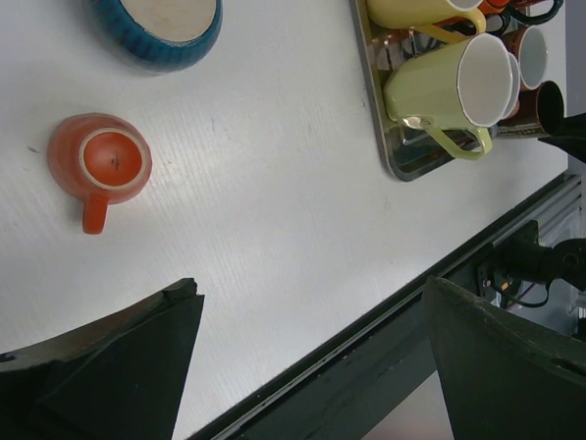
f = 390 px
**Question:** How far away along the pointing direction is the small orange mug near (x=99, y=156) from the gripper fingertips?
a) 2.5 inches
b) 4.1 inches
c) 10.9 inches
d) 6.7 inches
**Answer:** b) 4.1 inches

**Question:** Test item: indicate whether the small orange mug near (x=99, y=156) is located left or right of the gripper.
a) left
b) right
**Answer:** a) left

